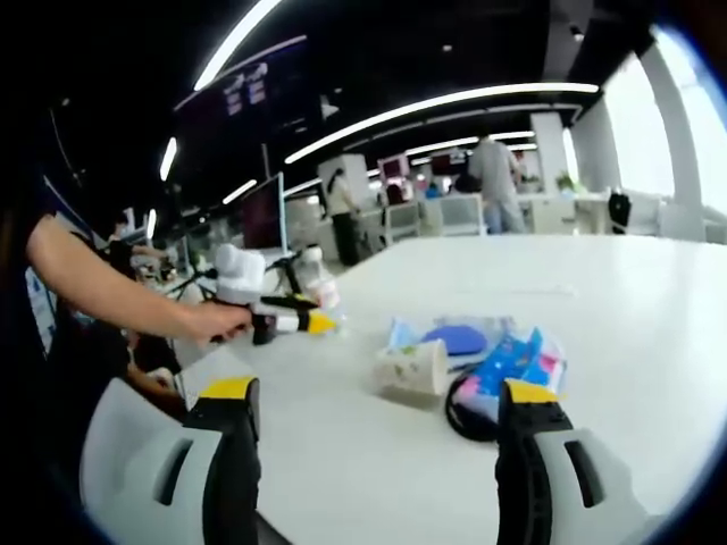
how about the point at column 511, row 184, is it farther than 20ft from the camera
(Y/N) N.
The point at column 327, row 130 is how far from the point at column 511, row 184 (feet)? The direct distance between the point at column 511, row 184 and the point at column 327, row 130 works out to 12.0ft.
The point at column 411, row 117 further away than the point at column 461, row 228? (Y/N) Y.
